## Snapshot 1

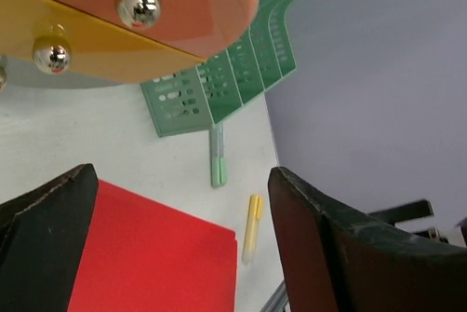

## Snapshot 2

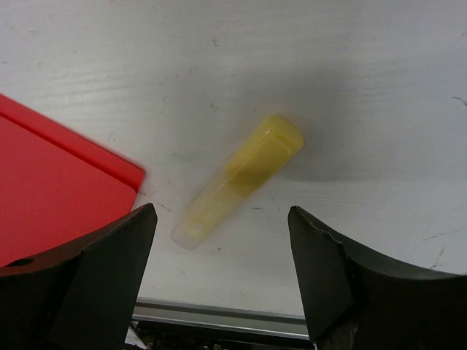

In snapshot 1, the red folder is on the left.
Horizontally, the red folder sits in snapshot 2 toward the left.
